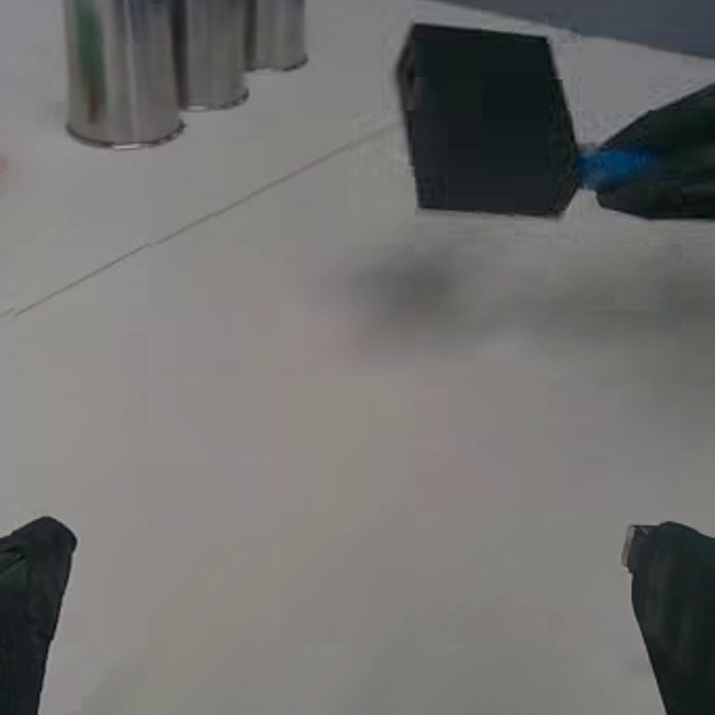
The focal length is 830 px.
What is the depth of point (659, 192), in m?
0.26
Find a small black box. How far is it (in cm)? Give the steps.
Position in the image: (486, 117)
Endpoints: (487, 32), (487, 211)
Apparent size = 211 - 32 = 179 px
Physical size: about 5.5 cm
Depth = focal length * physical size / apparent size = 830 * 5.5 / 179 = 25.5 cm
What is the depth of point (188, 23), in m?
0.46
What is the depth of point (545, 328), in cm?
31.6
